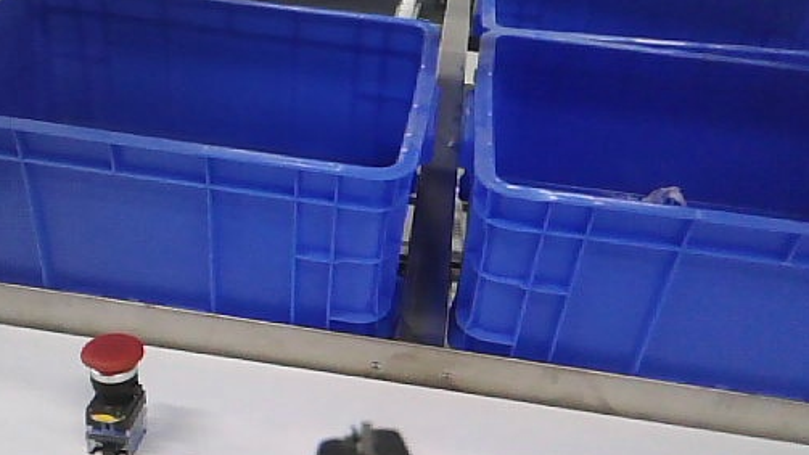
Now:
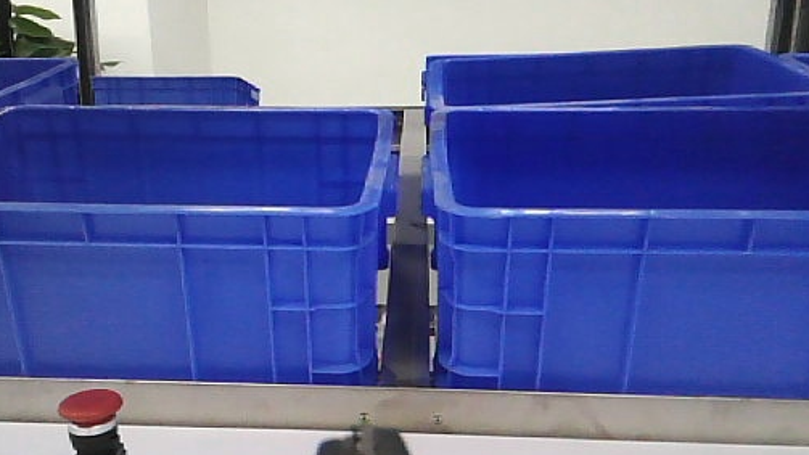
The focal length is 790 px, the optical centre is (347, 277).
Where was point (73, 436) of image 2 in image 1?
[94, 381]
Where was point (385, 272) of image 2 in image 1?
[411, 206]
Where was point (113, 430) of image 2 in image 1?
[134, 377]
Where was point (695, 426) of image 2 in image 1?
[698, 413]
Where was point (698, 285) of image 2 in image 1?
[730, 286]
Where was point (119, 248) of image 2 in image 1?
[146, 180]
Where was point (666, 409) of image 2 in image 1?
[673, 394]
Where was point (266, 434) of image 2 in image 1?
[279, 372]
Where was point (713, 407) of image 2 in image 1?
[719, 398]
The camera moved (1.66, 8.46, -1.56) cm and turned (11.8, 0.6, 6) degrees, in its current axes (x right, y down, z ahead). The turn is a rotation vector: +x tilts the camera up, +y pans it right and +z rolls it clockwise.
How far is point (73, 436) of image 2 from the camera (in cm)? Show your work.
Match in image 1: (94, 381)
Lens distortion: small
With the camera's turn undone = (94, 381) rotated by (-11.8, -0.6, -6) degrees = (93, 583)
Parallax in y = 583 − 436 = 147 px
Pixels from centre = 583 − 277 = 306 px
Depth = (focal length × move down − pixels from centre × move ahead) / parallax = (790 × 8.46 − 306 × (-1.56)) / 147 = (6683.4 − (-477.36)) / 147 = 7160.76 / 147 = 48.7 cm
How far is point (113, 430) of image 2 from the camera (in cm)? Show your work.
Match in image 1: (134, 377)
Lens distortion: small
With the camera's turn undone = (134, 377) rotated by (-11.8, -0.6, -6) degrees = (135, 574)
Parallax in y = 574 − 430 = 144 px
Pixels from centre = 574 − 277 = 297 px
Depth = (focal length × move down − pixels from centre × move ahead) / parallax = (790 × 8.46 − 297 × (-1.56)) / 144 = (6683.4 − (-463.32)) / 144 = 7146.72 / 144 = 49.6 cm
